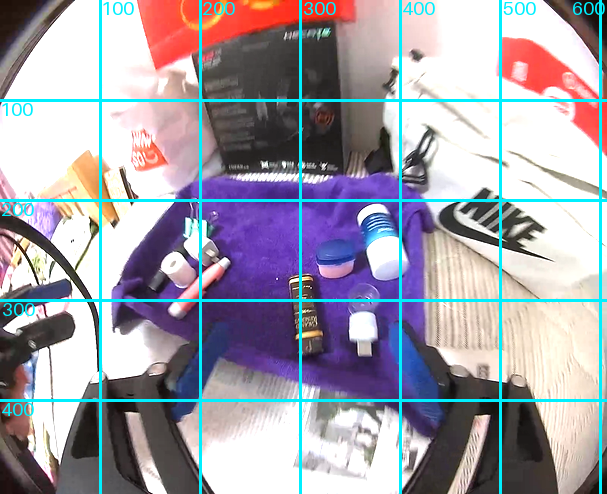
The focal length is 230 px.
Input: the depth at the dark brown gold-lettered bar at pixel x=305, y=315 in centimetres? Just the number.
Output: 19.7
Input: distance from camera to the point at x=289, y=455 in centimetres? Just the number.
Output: 13.6
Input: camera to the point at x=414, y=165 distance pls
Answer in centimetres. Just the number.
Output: 20.9
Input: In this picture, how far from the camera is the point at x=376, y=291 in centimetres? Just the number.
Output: 21.3
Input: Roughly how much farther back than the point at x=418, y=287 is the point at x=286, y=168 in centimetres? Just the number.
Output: 17.6
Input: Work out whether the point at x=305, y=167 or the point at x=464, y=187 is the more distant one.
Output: point at x=305, y=167
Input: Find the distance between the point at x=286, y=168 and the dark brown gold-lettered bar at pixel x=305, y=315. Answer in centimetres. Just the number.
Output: 25.1
